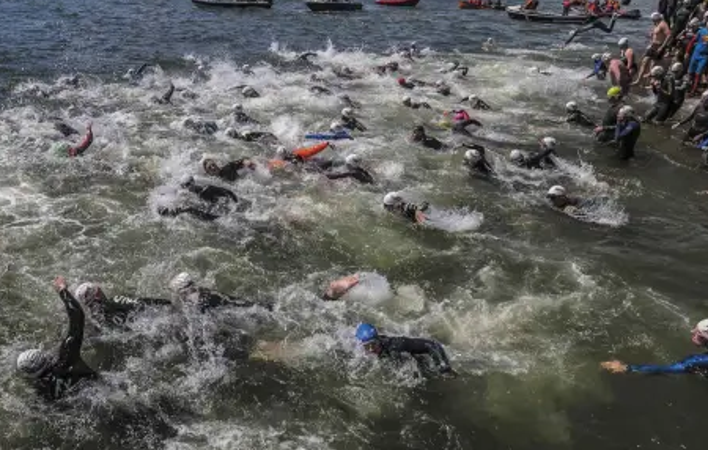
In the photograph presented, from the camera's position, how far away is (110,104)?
21548 mm

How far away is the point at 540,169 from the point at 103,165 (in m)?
12.4

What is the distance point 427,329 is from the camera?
9.96 meters

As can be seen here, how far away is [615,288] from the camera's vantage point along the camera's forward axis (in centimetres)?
1167

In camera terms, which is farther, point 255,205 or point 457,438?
point 255,205

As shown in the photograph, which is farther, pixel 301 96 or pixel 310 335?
pixel 301 96

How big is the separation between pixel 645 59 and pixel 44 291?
1086 inches

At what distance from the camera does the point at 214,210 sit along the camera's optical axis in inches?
525

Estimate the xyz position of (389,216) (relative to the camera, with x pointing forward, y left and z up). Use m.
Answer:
(13.82, -0.78, 0.22)

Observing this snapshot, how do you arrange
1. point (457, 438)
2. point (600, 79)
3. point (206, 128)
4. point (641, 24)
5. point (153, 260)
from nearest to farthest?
point (457, 438) → point (153, 260) → point (206, 128) → point (600, 79) → point (641, 24)

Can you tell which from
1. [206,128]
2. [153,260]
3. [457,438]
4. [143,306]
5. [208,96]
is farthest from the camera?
[208,96]

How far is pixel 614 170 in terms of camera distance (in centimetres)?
1827

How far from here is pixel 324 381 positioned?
8.54 m

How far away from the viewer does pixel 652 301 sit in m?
11.3

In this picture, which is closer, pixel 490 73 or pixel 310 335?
pixel 310 335

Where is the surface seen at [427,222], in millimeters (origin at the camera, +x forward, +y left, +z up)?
(13475, -1590, 73)

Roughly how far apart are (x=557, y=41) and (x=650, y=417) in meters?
43.1

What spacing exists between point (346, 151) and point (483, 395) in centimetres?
1070

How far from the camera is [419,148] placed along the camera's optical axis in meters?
19.0

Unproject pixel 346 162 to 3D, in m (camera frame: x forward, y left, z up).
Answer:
(15.70, 0.23, 1.68)

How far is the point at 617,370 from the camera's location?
9.34 metres

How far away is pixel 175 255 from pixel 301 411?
196 inches

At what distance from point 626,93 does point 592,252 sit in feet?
47.3
